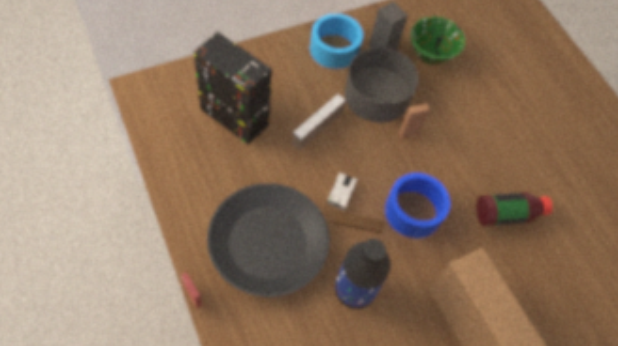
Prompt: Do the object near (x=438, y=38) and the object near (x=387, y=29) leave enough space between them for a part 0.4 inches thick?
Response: yes

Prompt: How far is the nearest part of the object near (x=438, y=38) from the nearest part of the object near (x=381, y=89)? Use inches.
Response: approx. 1.3 inches

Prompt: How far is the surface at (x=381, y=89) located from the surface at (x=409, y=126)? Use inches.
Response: approx. 4.3 inches

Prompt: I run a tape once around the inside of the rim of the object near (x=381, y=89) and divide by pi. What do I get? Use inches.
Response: approx. 4.7 inches

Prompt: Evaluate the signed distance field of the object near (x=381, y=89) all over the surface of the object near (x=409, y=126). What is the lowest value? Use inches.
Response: approx. 1.0 inches

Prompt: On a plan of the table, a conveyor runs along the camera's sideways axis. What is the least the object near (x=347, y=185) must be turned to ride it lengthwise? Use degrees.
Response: approx. 68 degrees

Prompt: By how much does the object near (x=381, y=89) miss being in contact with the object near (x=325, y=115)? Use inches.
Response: approx. 0.6 inches

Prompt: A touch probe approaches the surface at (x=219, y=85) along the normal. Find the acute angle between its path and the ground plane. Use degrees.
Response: approx. 0 degrees

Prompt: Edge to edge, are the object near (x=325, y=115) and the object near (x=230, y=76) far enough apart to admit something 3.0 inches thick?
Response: no

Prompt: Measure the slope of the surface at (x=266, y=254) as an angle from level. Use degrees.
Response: approx. 0 degrees

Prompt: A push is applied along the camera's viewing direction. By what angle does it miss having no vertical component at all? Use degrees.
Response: approx. 61 degrees

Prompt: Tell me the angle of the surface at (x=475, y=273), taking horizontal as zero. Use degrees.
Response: approx. 0 degrees

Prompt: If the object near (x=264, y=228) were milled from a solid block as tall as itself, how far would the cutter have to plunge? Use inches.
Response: approx. 0.8 inches

